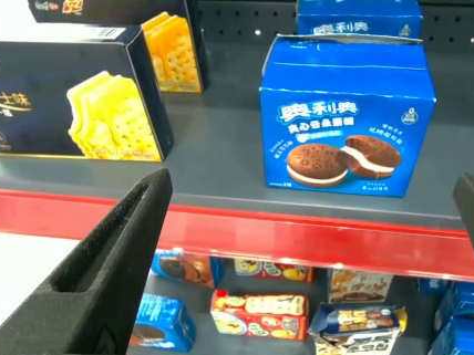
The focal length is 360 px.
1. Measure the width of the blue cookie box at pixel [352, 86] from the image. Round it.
Around 0.10 m across.
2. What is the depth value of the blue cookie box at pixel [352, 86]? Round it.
Depth: 0.21 m.
